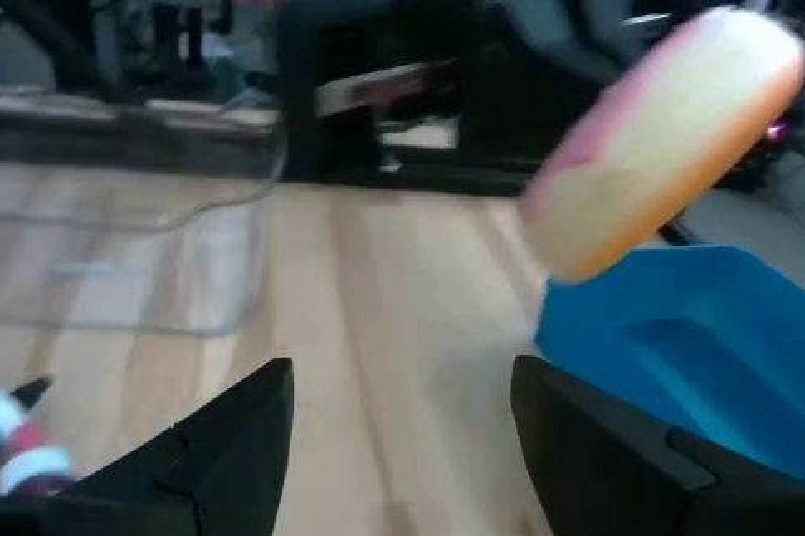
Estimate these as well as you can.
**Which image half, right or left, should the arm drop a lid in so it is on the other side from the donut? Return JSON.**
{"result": "left"}

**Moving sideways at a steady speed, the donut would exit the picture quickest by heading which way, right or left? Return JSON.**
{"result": "right"}

